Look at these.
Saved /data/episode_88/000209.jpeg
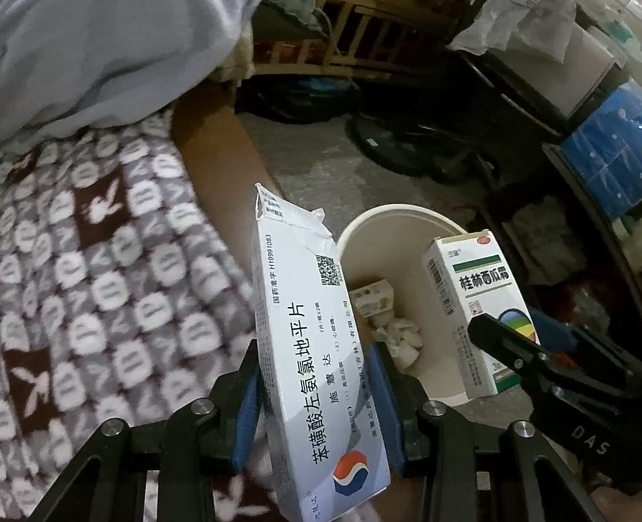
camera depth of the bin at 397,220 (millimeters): 414
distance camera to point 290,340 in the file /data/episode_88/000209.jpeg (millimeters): 95
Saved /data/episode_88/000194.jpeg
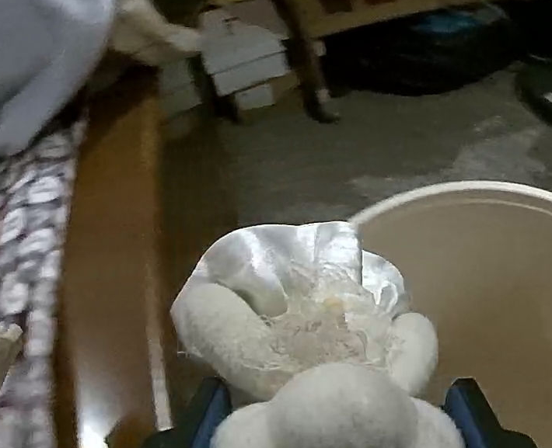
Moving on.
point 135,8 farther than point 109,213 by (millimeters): 54
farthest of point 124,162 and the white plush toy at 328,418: point 124,162
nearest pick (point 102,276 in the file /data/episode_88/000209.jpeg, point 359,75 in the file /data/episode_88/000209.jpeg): point 102,276 in the file /data/episode_88/000209.jpeg
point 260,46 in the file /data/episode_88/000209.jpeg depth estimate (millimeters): 736
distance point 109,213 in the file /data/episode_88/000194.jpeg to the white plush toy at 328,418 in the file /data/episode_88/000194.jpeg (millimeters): 251
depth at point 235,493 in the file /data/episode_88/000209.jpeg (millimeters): 127
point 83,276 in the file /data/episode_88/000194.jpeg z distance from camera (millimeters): 264
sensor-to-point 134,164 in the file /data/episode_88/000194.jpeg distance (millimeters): 326
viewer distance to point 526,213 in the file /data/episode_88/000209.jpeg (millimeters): 828
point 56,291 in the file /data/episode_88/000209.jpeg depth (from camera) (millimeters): 153
